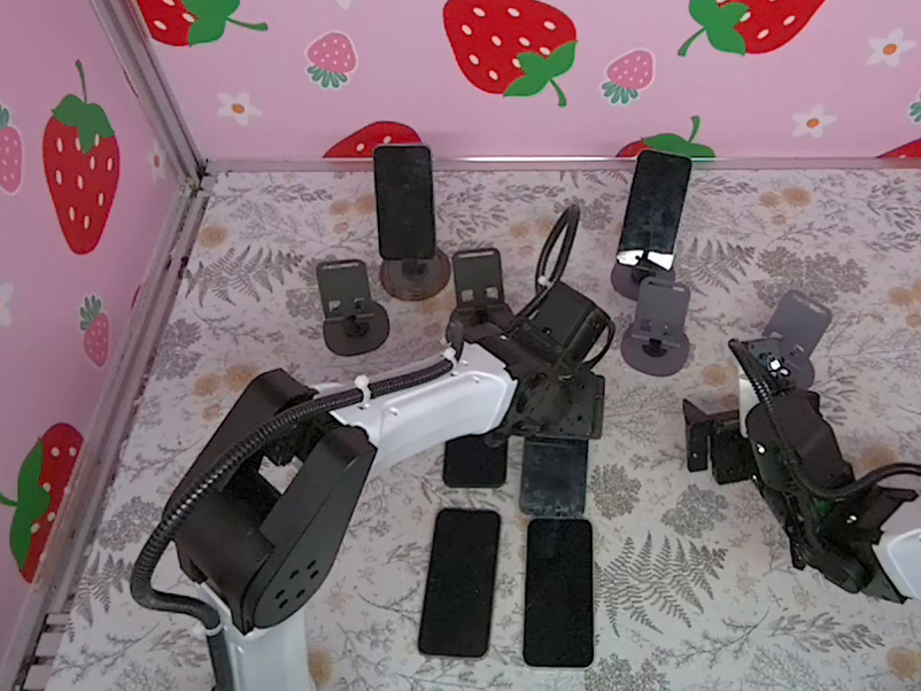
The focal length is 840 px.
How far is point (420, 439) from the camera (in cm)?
58.0
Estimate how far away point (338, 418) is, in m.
0.52
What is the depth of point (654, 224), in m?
1.03
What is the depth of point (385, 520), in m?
0.90
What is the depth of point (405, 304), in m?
1.08
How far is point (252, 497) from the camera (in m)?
0.51
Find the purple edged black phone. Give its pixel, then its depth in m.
(456, 614), 0.832 m
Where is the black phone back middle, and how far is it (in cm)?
(405, 231), 102.3 cm
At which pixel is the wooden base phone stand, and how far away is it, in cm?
(403, 278), 110.1 cm
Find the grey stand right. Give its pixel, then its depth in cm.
(796, 326), 95.1 cm
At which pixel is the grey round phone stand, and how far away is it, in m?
(355, 326), 1.055 m
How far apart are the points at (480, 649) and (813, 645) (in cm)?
32.5
